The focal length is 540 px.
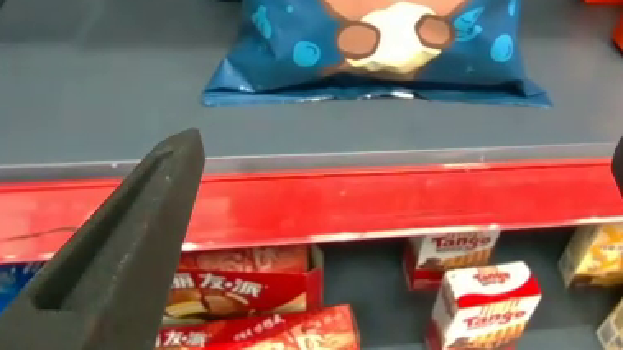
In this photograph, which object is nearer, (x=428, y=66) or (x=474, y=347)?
(x=428, y=66)

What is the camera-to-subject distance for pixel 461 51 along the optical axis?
286 mm

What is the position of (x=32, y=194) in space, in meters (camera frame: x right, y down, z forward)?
(-0.135, 0.009, 0.277)

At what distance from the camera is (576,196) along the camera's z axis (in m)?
0.295

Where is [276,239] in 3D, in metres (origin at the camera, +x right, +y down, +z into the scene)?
(-0.017, 0.034, 0.289)

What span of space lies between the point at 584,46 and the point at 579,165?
5.17 inches

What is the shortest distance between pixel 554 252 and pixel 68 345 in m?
0.771

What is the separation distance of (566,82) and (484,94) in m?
0.067

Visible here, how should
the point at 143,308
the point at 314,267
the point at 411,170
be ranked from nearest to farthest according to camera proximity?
the point at 143,308
the point at 411,170
the point at 314,267

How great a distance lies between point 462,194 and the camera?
0.946ft

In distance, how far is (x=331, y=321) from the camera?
525 millimetres

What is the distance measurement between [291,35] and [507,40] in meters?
0.119

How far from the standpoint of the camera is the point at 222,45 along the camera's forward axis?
1.196 ft

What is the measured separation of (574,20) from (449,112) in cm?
17.9

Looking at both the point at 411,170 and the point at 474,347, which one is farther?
the point at 474,347

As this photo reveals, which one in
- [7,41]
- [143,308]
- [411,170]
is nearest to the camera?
[143,308]

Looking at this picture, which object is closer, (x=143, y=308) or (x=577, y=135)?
(x=143, y=308)

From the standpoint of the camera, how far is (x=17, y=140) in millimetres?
298

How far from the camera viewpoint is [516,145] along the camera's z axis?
0.295 meters

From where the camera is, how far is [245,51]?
0.306 meters

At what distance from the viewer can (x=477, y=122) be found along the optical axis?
0.308 metres

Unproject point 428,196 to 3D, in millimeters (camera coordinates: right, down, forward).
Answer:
(64, 11, 287)

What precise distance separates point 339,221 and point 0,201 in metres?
0.165
